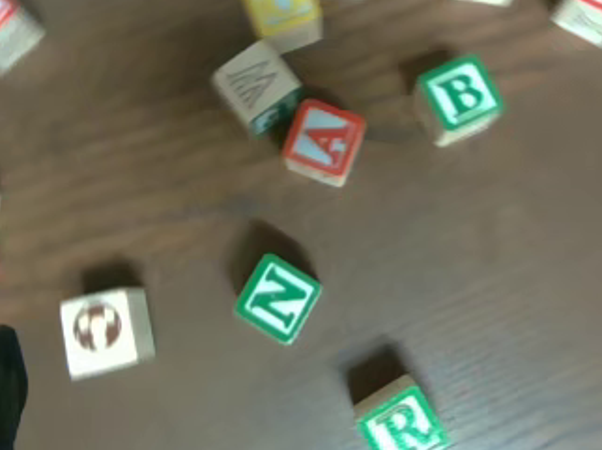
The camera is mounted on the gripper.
<question>From the fingertips, how far forward (along the gripper axis) is the green-faced block at (281, 294)?
A) 292 millimeters
B) 64 millimeters
C) 30 millimeters
D) 136 millimeters</question>
<answer>D) 136 millimeters</answer>
<question>What advance is still needed to bring the fingertips level with the yellow-faced cube at (281, 4)?
A) 120 millimeters
B) 221 millimeters</question>
<answer>B) 221 millimeters</answer>
<question>Horizontal and vertical move so the jaws point at the yellow-faced cube at (281, 4), in mm?</question>
<answer>Left: 15 millimeters and up: 6 millimeters.</answer>
<question>side-to-side offset of the green-faced block at (281, 294) from fingertips
(in mm)</question>
<answer>Left: 13 millimeters.</answer>
